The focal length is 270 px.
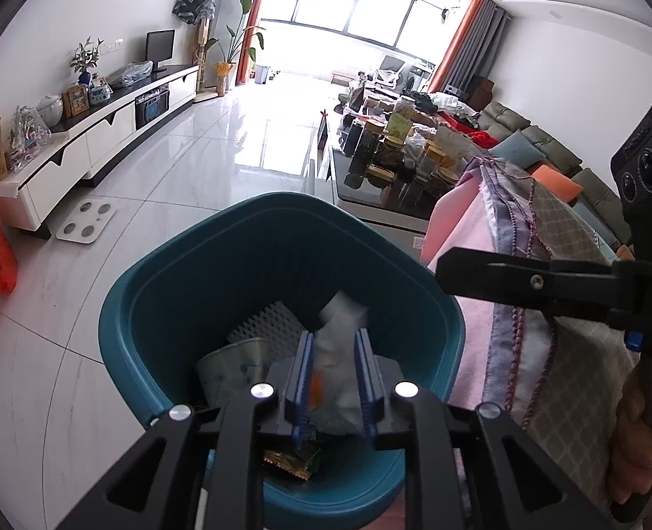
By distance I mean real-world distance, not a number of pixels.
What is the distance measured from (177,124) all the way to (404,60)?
11.049ft

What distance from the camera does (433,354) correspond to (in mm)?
164

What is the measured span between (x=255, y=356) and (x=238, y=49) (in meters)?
3.22

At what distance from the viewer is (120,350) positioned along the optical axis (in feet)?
0.31

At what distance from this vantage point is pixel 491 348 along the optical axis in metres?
0.10

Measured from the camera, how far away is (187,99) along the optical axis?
1.87 meters

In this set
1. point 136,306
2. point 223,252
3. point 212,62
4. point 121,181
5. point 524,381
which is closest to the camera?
point 524,381

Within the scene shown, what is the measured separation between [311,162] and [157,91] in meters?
1.26

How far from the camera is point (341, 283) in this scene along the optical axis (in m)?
0.23

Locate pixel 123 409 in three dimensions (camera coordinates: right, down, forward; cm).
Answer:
(-56.9, 39.7, 52.0)

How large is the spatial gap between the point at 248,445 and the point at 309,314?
210 mm

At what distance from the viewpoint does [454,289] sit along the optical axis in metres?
0.09

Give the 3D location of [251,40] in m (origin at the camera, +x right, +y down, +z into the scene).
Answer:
(-0.877, -2.557, 2.243)

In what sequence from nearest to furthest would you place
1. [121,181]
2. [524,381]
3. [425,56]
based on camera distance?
[524,381] → [121,181] → [425,56]

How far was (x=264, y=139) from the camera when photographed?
179.1cm

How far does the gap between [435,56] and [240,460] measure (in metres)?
5.04

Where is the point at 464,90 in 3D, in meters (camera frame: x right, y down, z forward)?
(1.691, -2.188, 2.562)

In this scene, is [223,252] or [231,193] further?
[231,193]

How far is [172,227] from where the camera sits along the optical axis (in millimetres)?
1021

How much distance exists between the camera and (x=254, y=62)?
263.4 centimetres

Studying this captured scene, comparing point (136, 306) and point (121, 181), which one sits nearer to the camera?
point (136, 306)

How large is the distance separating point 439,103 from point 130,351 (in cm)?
302.2

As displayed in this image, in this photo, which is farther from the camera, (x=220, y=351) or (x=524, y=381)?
(x=220, y=351)
